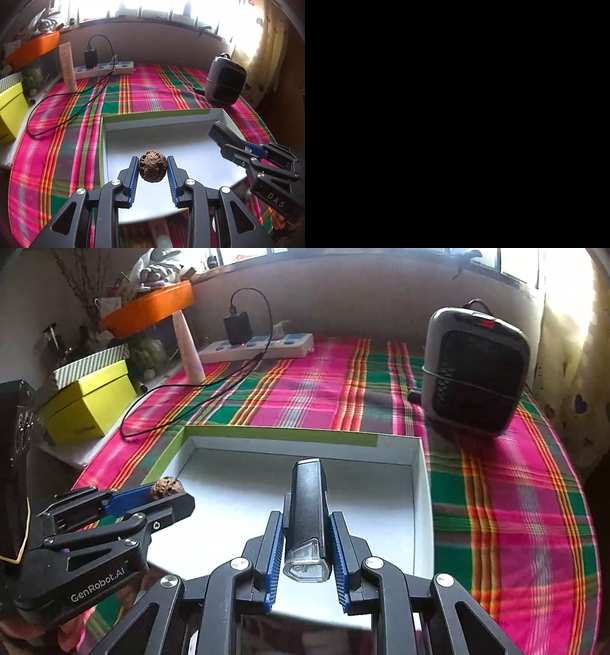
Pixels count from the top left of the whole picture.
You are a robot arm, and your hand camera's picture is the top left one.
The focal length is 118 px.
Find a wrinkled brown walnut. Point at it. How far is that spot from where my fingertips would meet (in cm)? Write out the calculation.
Where the fingertips would meet: at (152, 160), depth ~ 13.1 cm
Wrinkled brown walnut: at (151, 168), depth ~ 10.1 cm
Forward = object depth - fingertip depth = 10.1 - 13.1 = -3.0 cm
Right of the fingertips ~ 0.0 cm
Down from the fingertips ~ 0.0 cm
Straight-line distance = sqrt(forward**2 + right**2 + down**2) = sqrt((-3.0)**2 + 0.0**2 + 0.0**2) = 3.0 cm
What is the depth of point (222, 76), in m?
0.24
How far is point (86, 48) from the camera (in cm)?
36.6
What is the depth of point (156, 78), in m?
0.35
